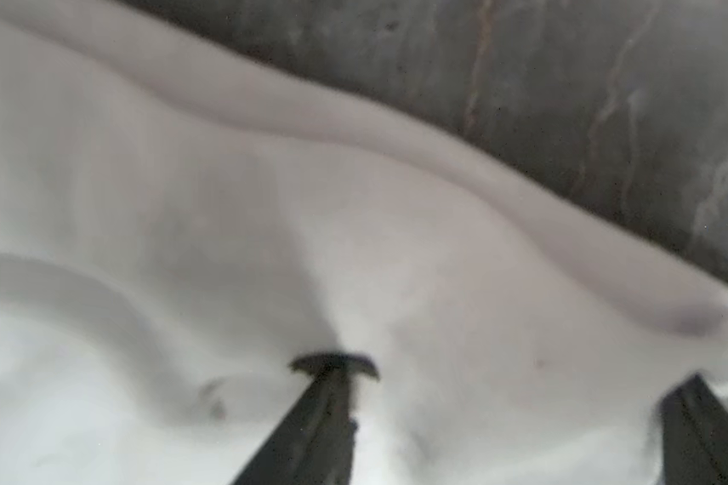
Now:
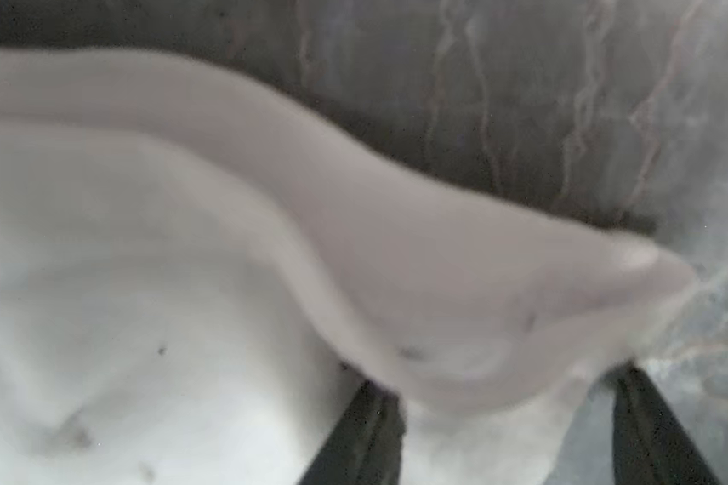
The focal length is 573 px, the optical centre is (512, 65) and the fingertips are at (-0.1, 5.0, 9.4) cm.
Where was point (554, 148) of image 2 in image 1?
[687, 211]
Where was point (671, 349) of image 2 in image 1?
out of view
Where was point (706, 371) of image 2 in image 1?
out of view
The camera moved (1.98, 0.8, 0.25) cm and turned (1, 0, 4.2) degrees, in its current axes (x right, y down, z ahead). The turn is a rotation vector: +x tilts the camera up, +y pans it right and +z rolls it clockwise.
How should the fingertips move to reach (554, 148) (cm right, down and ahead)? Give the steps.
In image 1: (687, 211)
Lens distortion: small
With the camera's turn undone = (687, 211) rotated by (-1, 0, -4.2) degrees = (698, 208)
Parallax in x = 698 - 554 = 144 px
Pixels from centre = 698 - 512 = 186 px
Depth = (focal length * move right - pixels from centre * move ahead) / parallax = (573 * 1.98 - 186 * 0.25) / 144 = (1134.54 - 46.5) / 144 = 1088.04 / 144 = 7.6 cm
Right of the camera = (x - centre x) * depth / focal length = (554 - 512) * 7.6 / 573 = 0.6 cm
Down from the camera = (y - centre y) * depth / focal length = (148 - 65) * 7.6 / 573 = 1.1 cm
From the fingertips = (right, down, depth) - fingertips = (0.6, 1.1, 7.6) - (-0.1, 5.0, 9.4) = (0.7, -3.9, -1.8) cm
Would closing now pinch that exact spot? no
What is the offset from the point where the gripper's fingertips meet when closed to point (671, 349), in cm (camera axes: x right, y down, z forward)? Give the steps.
In image 1: out of view, so can't triangulate
Depth: about 9.5 cm
Right of the camera: about 2.7 cm
Down from the camera: about 4.4 cm
From the fingertips = (right, down, depth) - fingertips = (2.7, 4.4, 9.5) - (-0.1, 5.0, 9.4) = (2.8, -0.6, 0.1) cm
Would closing now pinch that exact spot? maybe
